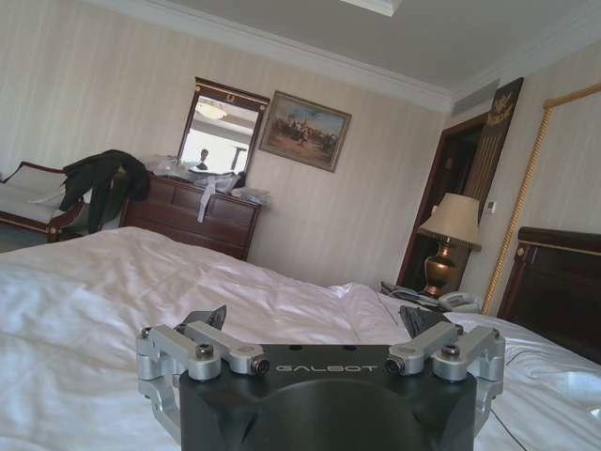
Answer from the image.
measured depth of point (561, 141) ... 6.8 ft
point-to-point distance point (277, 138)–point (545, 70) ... 7.5 ft
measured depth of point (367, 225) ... 12.7 ft
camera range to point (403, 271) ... 12.6 ft
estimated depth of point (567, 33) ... 7.4 ft
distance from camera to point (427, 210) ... 12.4 ft
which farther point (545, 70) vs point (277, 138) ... point (277, 138)
